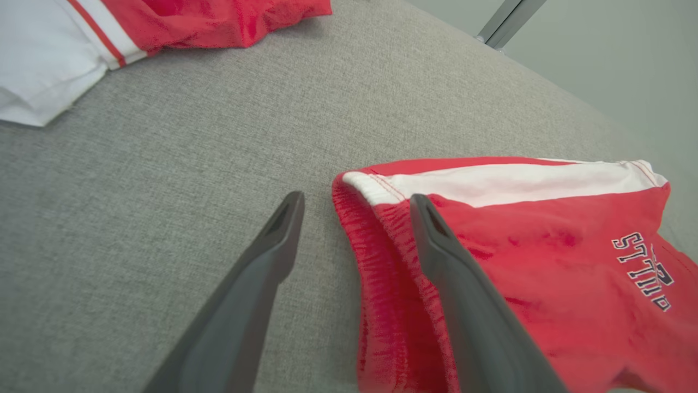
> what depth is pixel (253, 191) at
As far as I can tell, pixel (253, 191) is 13.6cm from the camera.
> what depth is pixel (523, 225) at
As far as I can tell, pixel (523, 225) is 15.8cm from the camera.
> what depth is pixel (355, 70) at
As far as I can tell, pixel (355, 70) is 20.1cm from the camera.
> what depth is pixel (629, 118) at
As far as I can tell, pixel (629, 118) is 72.0cm from the camera.
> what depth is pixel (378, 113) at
As far as I can tell, pixel (378, 113) is 18.8cm from the camera.
